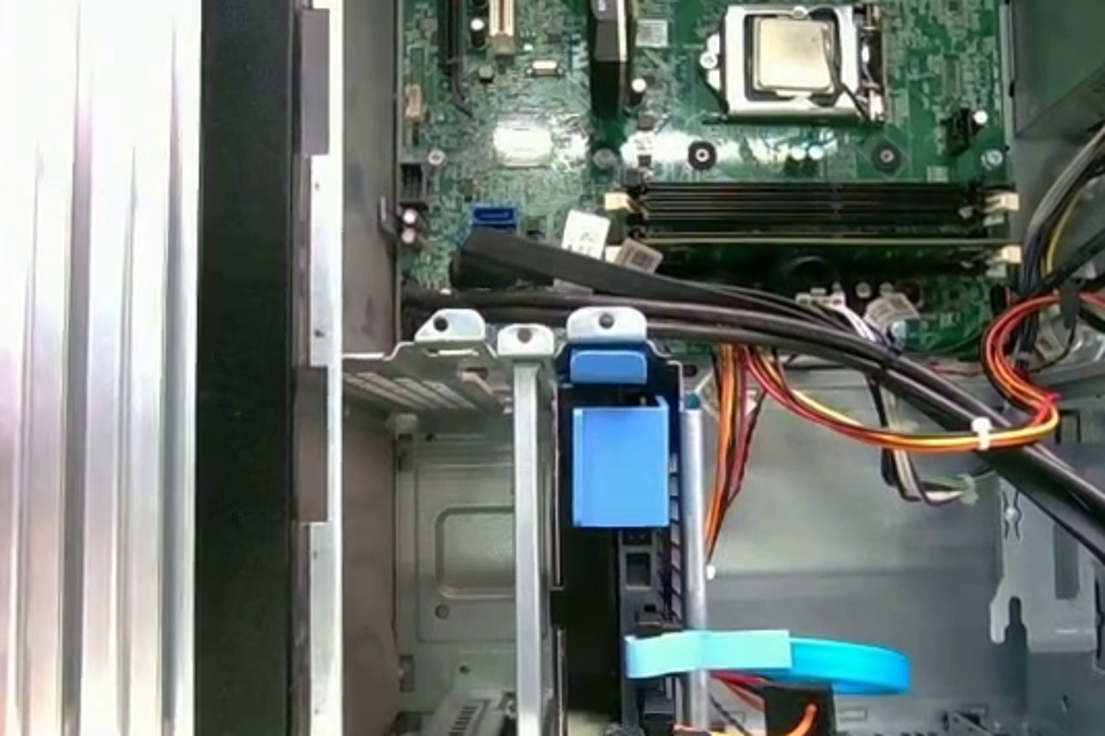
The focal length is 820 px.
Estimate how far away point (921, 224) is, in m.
0.318
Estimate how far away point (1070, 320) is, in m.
0.290
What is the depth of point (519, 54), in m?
0.326
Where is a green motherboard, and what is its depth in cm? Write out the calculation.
Position in the image: (502, 129)
Endpoints: (401, 108), (1002, 108)
Size in pixels = 1002 - 401 = 601 px
Actual size ≈ 24.4 cm
Distance from the camera = focal length * actual size / size in pixels = 820 * 24.4 / 601 = 33.3 cm
